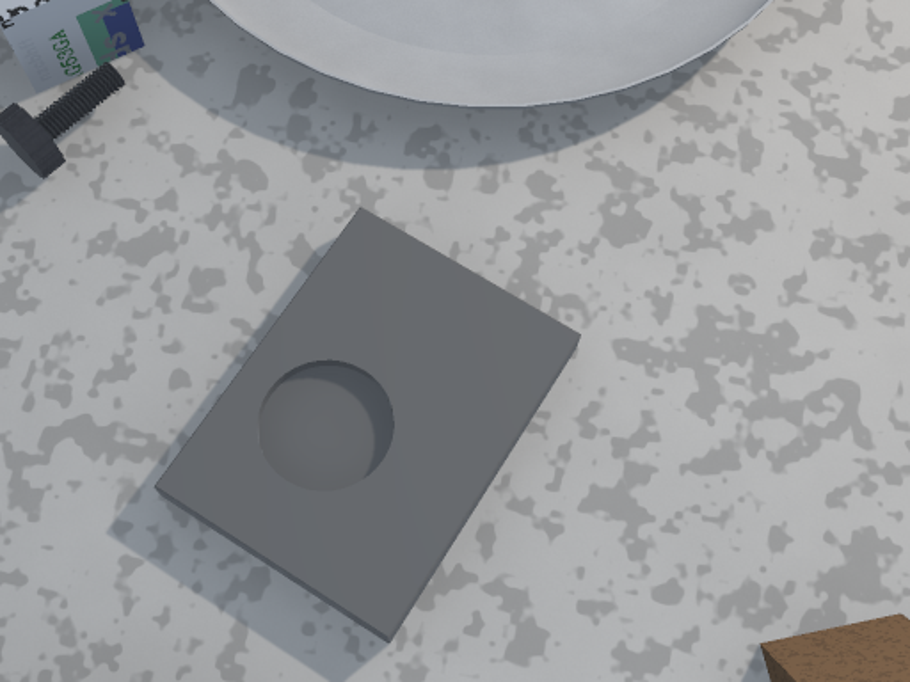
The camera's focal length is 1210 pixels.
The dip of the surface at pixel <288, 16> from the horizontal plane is 18 deg.
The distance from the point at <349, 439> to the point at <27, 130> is 14.0 cm.
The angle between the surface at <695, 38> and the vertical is 64 deg.
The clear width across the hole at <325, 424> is 4.0 cm.
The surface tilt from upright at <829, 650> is 29 deg.
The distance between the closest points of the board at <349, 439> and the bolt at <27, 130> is 8.9 cm.
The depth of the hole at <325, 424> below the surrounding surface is 0.5 cm.
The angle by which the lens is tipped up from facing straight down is 21 deg.
